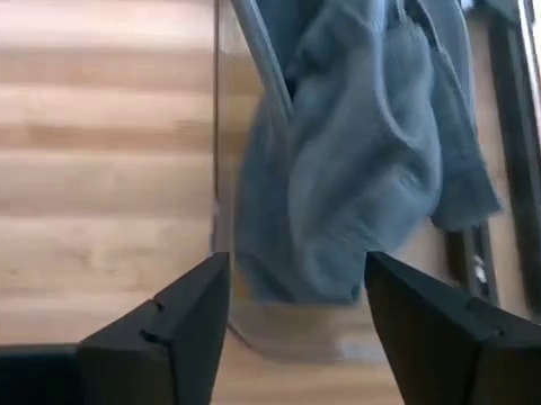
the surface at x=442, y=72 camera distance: 7 inches
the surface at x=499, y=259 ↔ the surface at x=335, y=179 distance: 7 inches
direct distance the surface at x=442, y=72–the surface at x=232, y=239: 6 inches
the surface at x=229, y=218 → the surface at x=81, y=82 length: 5 inches
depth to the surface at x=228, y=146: 10 inches
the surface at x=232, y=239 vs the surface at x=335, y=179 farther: the surface at x=232, y=239
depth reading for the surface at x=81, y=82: 10 inches
